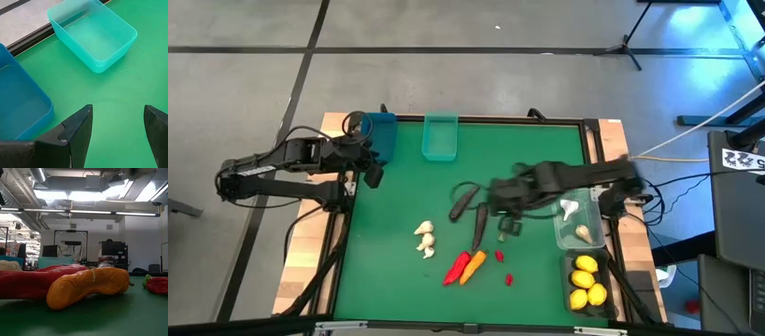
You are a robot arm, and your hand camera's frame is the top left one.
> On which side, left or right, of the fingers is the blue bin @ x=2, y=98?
left
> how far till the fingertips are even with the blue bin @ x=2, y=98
17.8 centimeters
